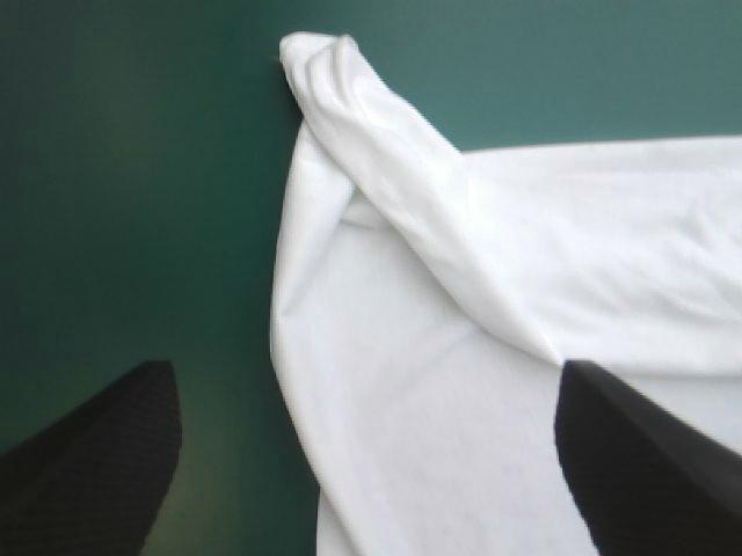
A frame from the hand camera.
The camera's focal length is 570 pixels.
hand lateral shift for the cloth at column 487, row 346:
Right by 6.7 cm.
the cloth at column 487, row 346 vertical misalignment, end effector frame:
Down by 9.0 cm.
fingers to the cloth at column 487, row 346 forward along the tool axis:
17.4 cm.
